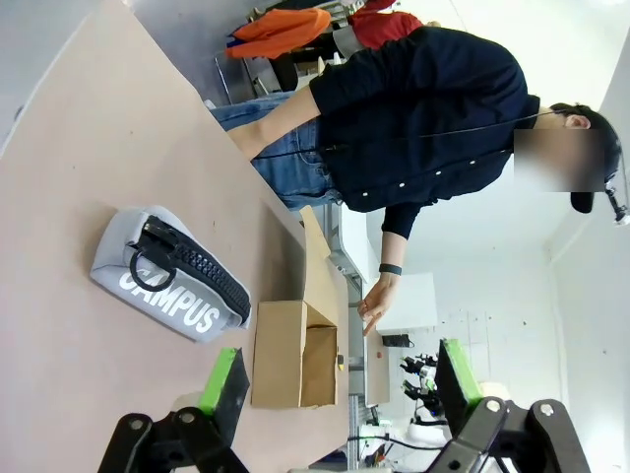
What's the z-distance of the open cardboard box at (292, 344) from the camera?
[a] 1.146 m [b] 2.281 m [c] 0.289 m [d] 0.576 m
[d] 0.576 m
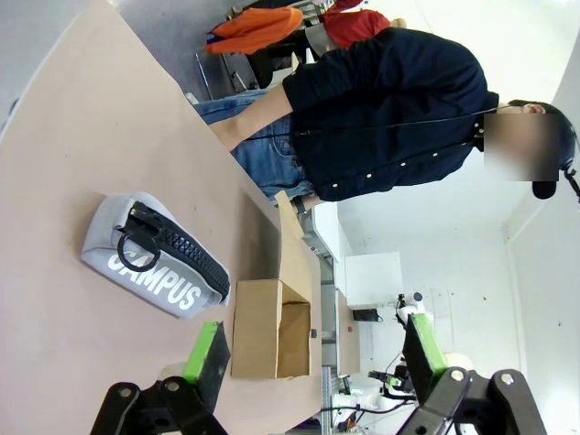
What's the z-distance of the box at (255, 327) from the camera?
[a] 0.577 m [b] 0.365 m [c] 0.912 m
[a] 0.577 m
